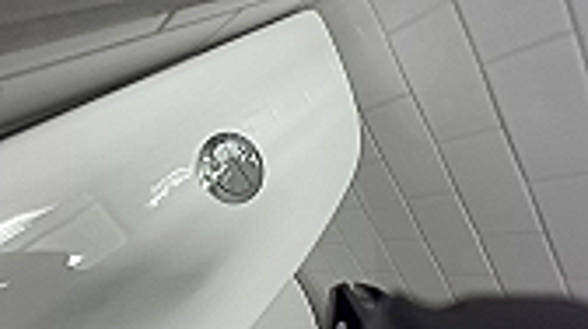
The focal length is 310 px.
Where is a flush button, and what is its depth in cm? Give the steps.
Location: (229, 166)
Edges: (197, 168), (264, 168)
Size in the image = 264 - 197 = 67 px
True size: about 5.8 cm
Distance = focal length * true size / size in the image = 310 * 5.8 / 67 = 26.8 cm
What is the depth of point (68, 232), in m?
0.179
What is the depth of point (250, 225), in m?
0.258
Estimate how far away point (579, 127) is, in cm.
32.3
